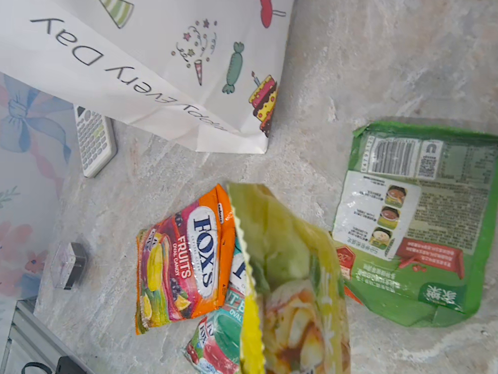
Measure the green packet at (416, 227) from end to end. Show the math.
Actual size: about 14.8 cm
Endpoints: (395, 322), (439, 126)
Size in pixels = sqrt((439 - 395)^2 + (322 - 126)^2) = 201 px
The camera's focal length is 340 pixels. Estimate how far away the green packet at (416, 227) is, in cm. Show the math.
Distance = focal length * actual size / size in pixels = 340 * 14.8 / 201 = 25.0 cm
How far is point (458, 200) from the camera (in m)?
0.252
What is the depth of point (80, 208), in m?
0.583
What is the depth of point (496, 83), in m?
0.259
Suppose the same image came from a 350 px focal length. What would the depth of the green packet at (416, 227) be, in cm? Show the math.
Distance = focal length * actual size / size in pixels = 350 * 14.8 / 201 = 25.8 cm
